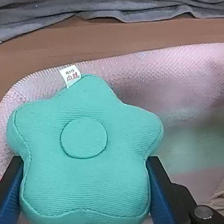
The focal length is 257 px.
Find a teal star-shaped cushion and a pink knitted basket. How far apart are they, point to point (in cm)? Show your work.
Teal star-shaped cushion: pixel (86, 155), depth ≈ 10.5 cm
Pink knitted basket: pixel (188, 73), depth ≈ 17.5 cm
Gap in the image plane ≈ 8.5 cm
Depth gap = 17.5 − 10.5 = 7.0 cm
Distance = √(gap in the image plane² + depth gap²) = √(8.5² + 7.0²) = 11.0 cm
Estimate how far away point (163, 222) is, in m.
0.081
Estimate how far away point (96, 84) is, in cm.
13.0
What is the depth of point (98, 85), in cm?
13.0
